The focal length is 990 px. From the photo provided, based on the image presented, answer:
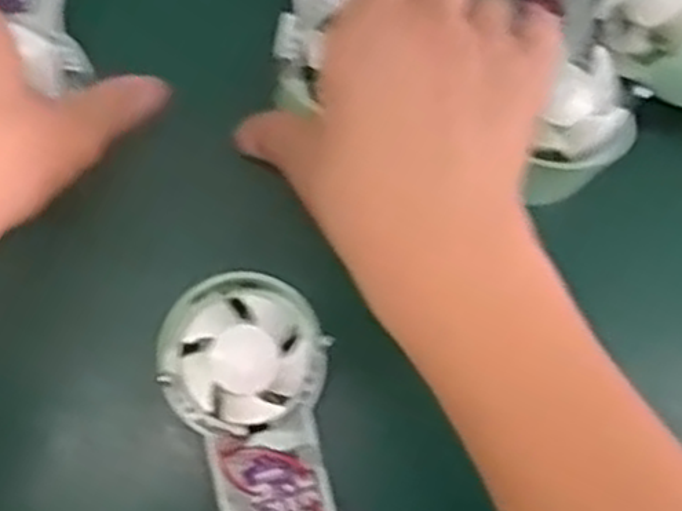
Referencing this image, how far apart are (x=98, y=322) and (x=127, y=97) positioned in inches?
4.93

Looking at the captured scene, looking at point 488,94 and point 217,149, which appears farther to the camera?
point 217,149

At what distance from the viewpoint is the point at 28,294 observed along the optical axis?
45.7cm

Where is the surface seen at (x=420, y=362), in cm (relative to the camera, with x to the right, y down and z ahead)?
(2.6, 3.5, 32.6)

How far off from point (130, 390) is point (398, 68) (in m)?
0.215

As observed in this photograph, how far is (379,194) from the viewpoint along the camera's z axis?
12.93 inches

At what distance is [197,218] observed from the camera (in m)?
0.470

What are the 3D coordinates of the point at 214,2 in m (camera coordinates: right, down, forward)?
(-0.059, -0.115, 0.456)

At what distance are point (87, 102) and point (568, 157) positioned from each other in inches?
7.46

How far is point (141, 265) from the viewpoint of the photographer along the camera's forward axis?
18.38 inches

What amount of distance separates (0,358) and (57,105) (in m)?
0.157

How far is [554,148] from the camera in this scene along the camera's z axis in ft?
1.331

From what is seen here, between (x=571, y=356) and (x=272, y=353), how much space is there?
110mm

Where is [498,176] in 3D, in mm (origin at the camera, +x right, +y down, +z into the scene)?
(50, -25, 329)

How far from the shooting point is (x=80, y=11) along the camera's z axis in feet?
1.468

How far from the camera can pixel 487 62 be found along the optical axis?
33.8cm

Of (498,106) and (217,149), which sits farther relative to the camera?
(217,149)

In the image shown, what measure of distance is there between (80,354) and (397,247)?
0.201 metres

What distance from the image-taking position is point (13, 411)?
17.72 inches

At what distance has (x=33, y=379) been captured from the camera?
0.454 m
